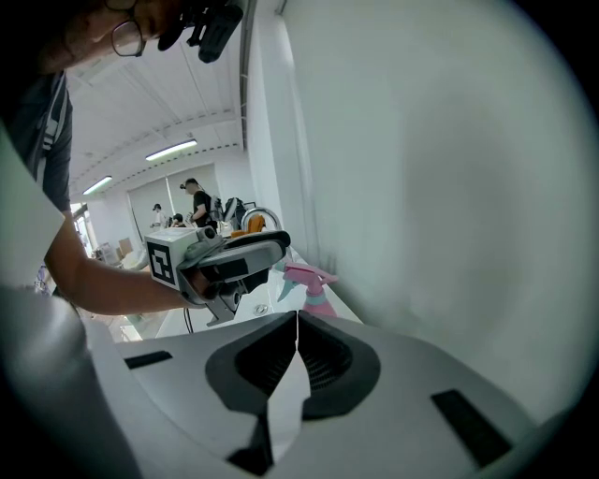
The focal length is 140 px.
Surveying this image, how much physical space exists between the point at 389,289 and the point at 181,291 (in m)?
0.502

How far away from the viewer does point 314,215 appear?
30.17 inches

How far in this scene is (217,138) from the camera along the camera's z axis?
2679 mm

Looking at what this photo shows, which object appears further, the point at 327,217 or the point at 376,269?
the point at 327,217

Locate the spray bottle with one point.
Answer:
(306,283)

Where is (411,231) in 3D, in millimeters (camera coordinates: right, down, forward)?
(264, -20, 284)

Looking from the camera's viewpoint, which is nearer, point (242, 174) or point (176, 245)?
point (176, 245)

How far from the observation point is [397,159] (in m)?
0.264

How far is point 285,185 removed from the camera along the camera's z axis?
27.08 inches

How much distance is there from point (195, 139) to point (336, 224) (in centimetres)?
311.6

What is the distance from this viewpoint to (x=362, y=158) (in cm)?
36.2

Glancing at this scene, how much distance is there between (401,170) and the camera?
263mm

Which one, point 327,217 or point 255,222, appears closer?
point 327,217

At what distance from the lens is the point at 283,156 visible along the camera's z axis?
64.0 cm

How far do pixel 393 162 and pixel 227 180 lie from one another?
13.763 ft

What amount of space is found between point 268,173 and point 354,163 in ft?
1.995

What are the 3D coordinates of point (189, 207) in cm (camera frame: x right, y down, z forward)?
(-319.1, -94.6, 339.8)

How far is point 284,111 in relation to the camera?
568mm
